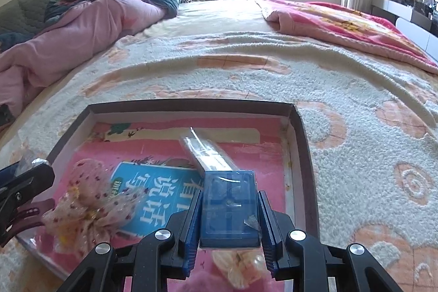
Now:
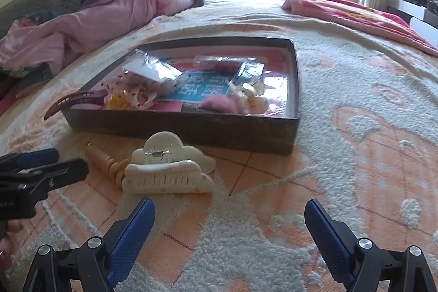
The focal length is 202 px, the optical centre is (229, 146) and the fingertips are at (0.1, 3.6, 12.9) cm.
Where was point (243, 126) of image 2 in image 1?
out of view
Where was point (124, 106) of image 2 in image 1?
[75, 246]
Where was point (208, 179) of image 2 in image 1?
out of view
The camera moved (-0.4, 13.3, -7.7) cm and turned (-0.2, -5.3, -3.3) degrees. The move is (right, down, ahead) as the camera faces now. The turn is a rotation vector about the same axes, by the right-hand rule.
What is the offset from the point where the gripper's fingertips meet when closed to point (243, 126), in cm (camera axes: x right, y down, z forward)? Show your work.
Match in image 1: out of view, so can't triangulate
Depth by eye ~ 15.7 cm
Right of the camera = (x - centre x) * depth / focal length = (243 - 229) * 15.7 / 202 = 1.1 cm
Down from the camera = (y - centre y) * depth / focal length = (126 - 146) * 15.7 / 202 = -1.6 cm
Offset = (right, down, depth) - fingertips = (1.1, -1.6, 15.7) - (0.1, 3.6, 12.9) = (1.0, -5.2, 2.8) cm
Between the fingers? no
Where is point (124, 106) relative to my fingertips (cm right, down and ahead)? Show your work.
Match in image 1: (75, 246)
Lens distortion: too large to triangulate
Depth by eye ~ 23.1 cm
Right of the camera ~ -13.5 cm
Down from the camera ~ -5.2 cm
Offset = (right, down, depth) - fingertips = (-13.5, -5.2, 23.1) - (0.1, 3.6, 12.9) = (-13.6, -8.8, 10.2) cm
Between the fingers? no
